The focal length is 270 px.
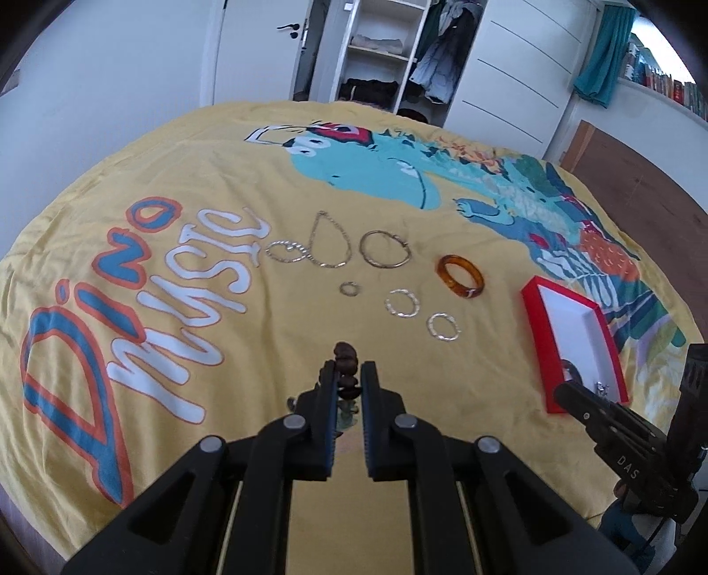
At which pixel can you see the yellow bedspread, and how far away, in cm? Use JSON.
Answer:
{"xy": [266, 336], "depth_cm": 23.7}

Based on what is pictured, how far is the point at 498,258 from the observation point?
416mm

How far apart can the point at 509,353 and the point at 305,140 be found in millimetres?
623

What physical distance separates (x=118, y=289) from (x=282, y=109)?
0.926m

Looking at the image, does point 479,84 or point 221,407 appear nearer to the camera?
point 221,407

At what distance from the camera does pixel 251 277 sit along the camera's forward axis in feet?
0.917

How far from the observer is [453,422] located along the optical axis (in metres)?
0.221

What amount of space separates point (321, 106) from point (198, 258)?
3.115ft

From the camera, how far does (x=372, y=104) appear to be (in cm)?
132.8

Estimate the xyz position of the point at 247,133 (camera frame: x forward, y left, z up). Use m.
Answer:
(0.575, 0.267, 0.426)

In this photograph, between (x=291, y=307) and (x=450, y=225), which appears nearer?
(x=291, y=307)

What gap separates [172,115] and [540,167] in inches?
90.11

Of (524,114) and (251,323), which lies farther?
(524,114)

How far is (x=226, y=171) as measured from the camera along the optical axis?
0.410 m

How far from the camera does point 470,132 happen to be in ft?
4.197

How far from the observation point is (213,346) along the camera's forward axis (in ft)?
0.700

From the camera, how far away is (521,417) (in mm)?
233

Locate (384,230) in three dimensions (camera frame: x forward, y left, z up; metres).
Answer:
(0.393, -0.051, 0.101)
